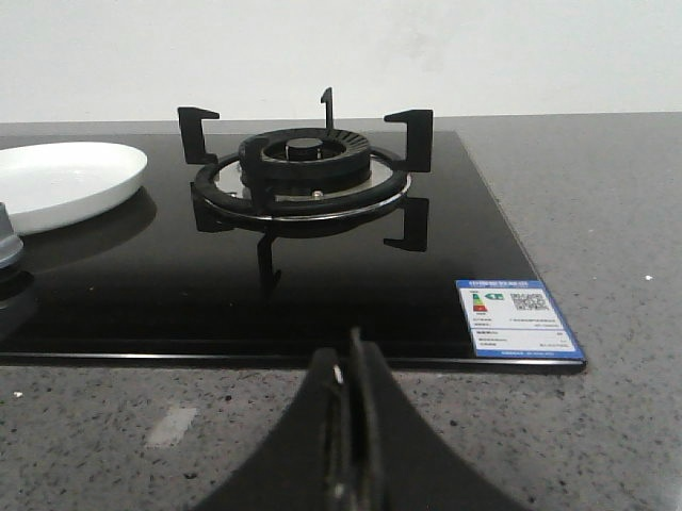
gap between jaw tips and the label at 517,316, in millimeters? 161 mm
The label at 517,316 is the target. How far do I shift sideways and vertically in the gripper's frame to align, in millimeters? right by 83 mm; down by 51 mm
